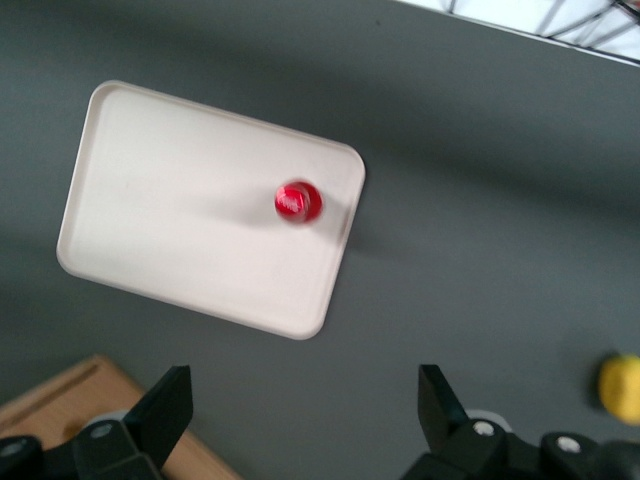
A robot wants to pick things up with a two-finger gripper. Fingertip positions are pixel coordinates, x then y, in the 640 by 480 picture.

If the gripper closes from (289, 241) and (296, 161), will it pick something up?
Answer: Yes

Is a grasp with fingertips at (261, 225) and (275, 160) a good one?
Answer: No

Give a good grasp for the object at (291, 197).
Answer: [[295, 232], [304, 172]]

